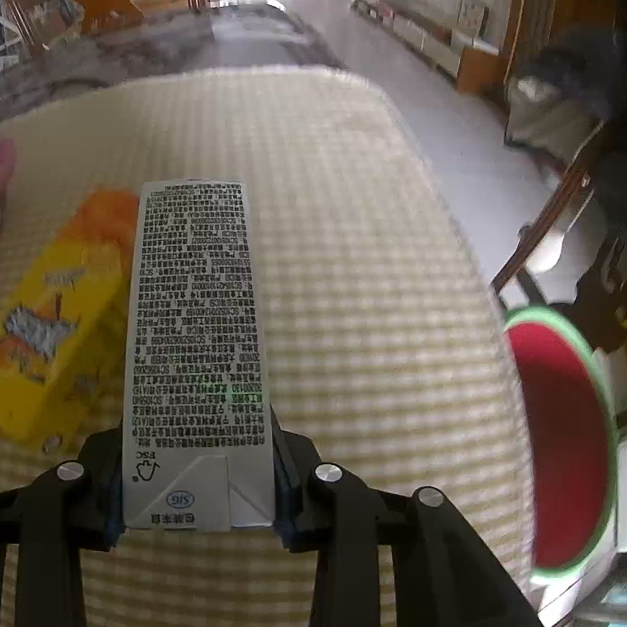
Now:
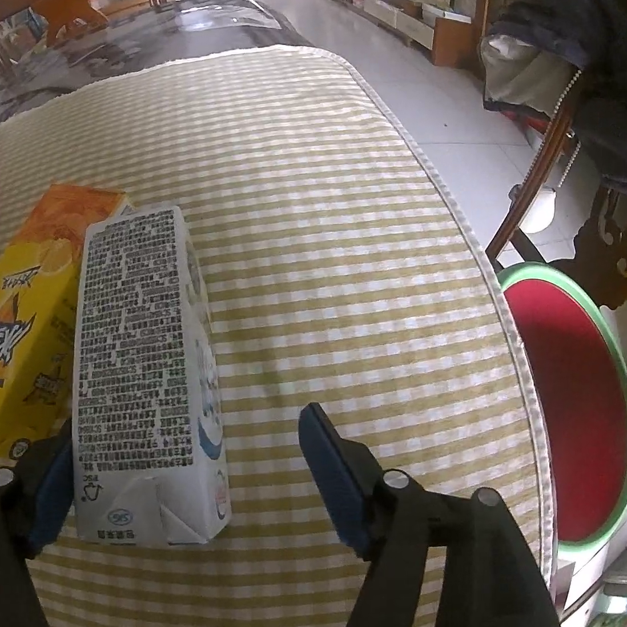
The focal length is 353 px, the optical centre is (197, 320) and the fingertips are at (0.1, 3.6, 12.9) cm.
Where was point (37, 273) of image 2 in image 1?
[83, 275]
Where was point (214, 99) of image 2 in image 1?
[255, 118]
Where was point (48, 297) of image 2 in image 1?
[95, 301]
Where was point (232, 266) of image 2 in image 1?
[267, 288]
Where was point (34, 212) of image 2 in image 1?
[78, 212]
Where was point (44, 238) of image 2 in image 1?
[90, 241]
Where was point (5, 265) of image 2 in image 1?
[46, 262]
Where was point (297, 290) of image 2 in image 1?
[325, 317]
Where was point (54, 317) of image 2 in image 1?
[101, 321]
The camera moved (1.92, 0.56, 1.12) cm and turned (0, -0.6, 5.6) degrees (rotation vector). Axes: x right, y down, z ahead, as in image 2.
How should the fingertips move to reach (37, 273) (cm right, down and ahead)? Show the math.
In image 1: (83, 275)
Lens distortion: too large to triangulate
Depth ~ 14.7 cm
Right of the camera ~ -7.2 cm
Down from the camera ~ -2.1 cm
From the fingertips = (right, down, depth) - fingertips = (-7.2, -2.1, 14.7) - (0.1, 3.6, 12.9) = (-7.3, -5.7, 1.8) cm
If I closed now, would that point be between the fingertips? no
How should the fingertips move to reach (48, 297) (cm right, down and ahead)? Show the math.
In image 1: (95, 301)
Lens distortion: too large to triangulate
Depth ~ 13.9 cm
Right of the camera ~ -6.3 cm
Down from the camera ~ -0.9 cm
From the fingertips = (right, down, depth) - fingertips = (-6.3, -0.9, 13.9) - (0.1, 3.6, 12.9) = (-6.4, -4.5, 1.0) cm
If I closed now, would that point be between the fingertips? no
